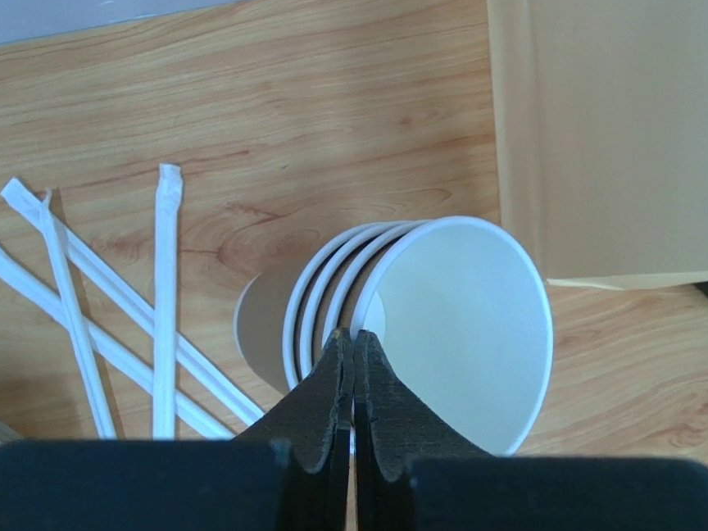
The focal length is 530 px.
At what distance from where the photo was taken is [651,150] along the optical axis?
19.1cm

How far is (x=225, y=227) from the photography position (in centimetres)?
32.8

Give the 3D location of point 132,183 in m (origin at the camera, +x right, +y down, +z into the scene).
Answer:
(-0.134, -0.049, 0.324)

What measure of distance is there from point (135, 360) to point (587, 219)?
0.26m

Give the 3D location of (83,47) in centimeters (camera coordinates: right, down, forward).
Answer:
(-16.5, -13.2, 32.5)

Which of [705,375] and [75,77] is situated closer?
[75,77]

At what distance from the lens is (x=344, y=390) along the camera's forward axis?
99 millimetres

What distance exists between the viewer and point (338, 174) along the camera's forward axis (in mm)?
337

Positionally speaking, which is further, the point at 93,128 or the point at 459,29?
the point at 459,29

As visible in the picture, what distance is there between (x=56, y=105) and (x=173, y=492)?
354 mm

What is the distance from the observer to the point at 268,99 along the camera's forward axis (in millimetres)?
335

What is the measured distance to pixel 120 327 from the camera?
317 mm

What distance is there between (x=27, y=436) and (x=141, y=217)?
5.70 inches

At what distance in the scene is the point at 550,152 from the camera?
10.82 inches

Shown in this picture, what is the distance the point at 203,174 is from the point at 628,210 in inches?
9.30

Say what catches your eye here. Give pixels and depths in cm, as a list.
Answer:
- paper bag (676, 124): 17.8 cm
- top cup (467, 320): 20.3 cm

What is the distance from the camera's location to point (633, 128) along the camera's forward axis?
20.0 centimetres

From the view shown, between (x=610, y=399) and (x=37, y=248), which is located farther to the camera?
(x=610, y=399)
